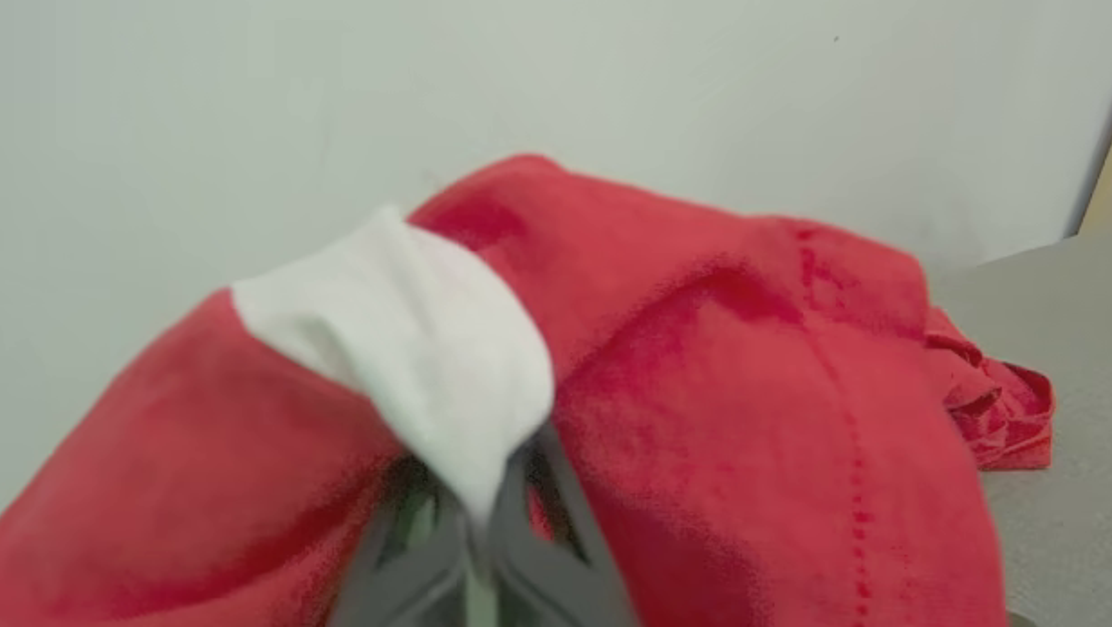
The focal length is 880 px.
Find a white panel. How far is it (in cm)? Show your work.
Pixel: (423, 344)
Opposite edges: (313, 253), (531, 432)
Size in pixels = sqrt((531 - 313)^2 + (432 - 253)^2) = 282 px
Real size ≈ 3.3 cm
Depth = focal length * real size / size in pixels = 880 * 3.3 / 282 = 10.3 cm
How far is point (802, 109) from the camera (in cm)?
101.3
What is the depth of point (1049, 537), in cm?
49.8
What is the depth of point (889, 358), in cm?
11.4
